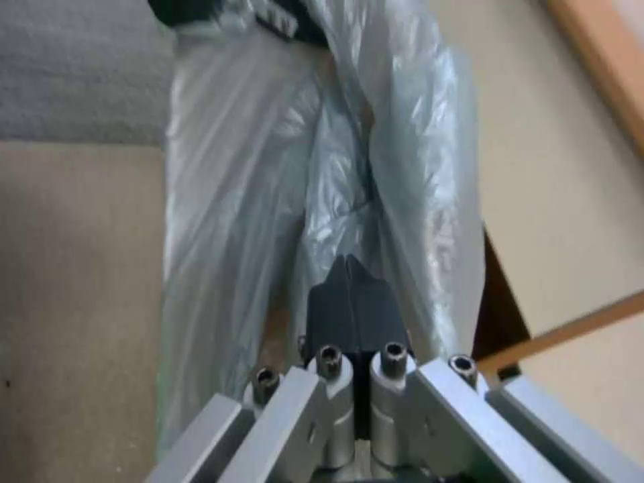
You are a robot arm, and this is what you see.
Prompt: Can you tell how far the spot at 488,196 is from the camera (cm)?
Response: About 41.8cm from the camera.

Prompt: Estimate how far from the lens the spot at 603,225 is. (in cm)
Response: Maybe 32.2cm.

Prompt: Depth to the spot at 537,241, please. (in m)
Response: Depth: 0.376m.

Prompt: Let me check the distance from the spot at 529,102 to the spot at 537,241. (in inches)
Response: I get 4.7in.

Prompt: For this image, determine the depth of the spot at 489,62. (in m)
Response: About 0.403m.

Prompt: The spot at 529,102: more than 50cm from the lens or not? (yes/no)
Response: no

